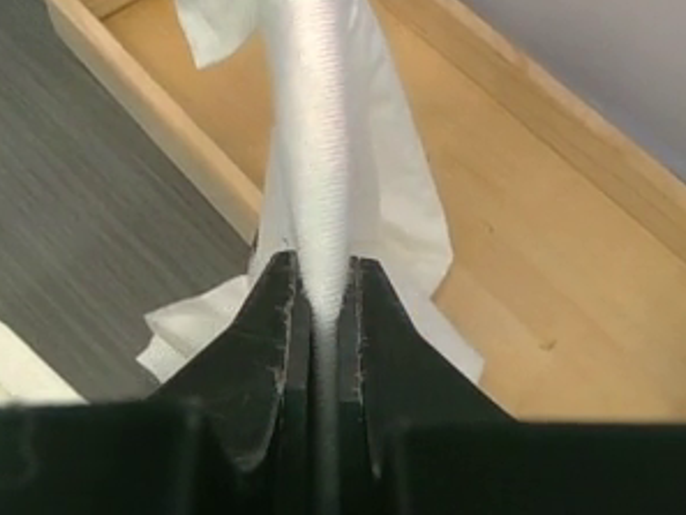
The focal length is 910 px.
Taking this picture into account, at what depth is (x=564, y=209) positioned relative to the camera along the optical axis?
2.120 ft

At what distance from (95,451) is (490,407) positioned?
0.187 ft

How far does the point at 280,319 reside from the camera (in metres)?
0.111

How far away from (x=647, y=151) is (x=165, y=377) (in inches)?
15.48

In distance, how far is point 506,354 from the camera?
0.594 m

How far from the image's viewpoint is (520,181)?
656 millimetres

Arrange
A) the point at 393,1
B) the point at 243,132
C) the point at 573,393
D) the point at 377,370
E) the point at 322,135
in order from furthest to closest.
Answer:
the point at 393,1 → the point at 243,132 → the point at 573,393 → the point at 322,135 → the point at 377,370

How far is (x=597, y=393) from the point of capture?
0.585m

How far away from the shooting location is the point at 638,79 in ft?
2.112

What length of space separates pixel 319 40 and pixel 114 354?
49.7 centimetres

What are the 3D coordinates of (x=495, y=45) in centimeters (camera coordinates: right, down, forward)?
(11.3, -15.7, 65.7)

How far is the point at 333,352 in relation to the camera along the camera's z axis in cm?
10.3

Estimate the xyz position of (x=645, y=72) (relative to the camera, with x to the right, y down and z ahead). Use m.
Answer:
(0.216, -0.132, 0.635)

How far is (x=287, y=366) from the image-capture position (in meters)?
0.097

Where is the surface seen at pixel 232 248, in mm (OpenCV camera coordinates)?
(-76, -7, 626)

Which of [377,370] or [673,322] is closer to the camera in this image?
[377,370]

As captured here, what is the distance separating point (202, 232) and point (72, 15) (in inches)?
7.46

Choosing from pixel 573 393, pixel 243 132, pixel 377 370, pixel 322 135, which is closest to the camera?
pixel 377 370

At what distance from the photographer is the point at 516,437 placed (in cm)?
3.5

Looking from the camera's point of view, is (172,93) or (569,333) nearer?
(569,333)

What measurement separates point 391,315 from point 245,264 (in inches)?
20.18

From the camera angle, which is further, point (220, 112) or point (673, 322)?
point (220, 112)

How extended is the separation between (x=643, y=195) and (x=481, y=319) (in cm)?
14.6
